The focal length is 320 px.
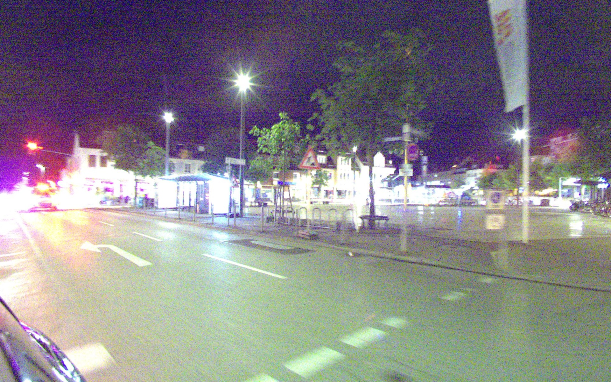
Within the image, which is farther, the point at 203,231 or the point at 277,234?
the point at 203,231

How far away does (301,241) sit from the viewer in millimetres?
9789

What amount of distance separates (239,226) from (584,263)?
36.4 ft

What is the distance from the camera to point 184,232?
12369 mm

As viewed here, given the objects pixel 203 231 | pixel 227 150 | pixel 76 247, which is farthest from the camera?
pixel 227 150

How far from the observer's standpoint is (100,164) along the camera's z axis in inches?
1592

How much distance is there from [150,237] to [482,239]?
35.0 feet

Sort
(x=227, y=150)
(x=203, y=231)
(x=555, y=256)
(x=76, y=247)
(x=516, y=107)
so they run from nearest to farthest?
(x=555, y=256) → (x=76, y=247) → (x=516, y=107) → (x=203, y=231) → (x=227, y=150)

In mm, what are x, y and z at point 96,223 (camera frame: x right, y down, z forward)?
(-9769, 1559, 15163)

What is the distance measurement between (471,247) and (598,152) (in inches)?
860

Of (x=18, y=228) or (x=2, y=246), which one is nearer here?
(x=2, y=246)

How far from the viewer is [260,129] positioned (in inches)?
616

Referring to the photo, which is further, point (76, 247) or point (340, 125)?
point (340, 125)

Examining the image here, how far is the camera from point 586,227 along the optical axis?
13070mm

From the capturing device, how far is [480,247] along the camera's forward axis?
347 inches

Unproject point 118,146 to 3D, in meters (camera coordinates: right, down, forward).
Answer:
(-17.32, -4.00, 30.21)

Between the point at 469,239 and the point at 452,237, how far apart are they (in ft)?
1.72

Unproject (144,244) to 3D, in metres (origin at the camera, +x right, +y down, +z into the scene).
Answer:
(-4.50, 1.53, 9.16)

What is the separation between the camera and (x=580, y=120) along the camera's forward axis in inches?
929

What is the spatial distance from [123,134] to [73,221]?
1832 cm

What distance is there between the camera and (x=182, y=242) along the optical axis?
9.51 m

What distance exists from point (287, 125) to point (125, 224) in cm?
912

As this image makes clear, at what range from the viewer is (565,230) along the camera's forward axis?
39.8 feet
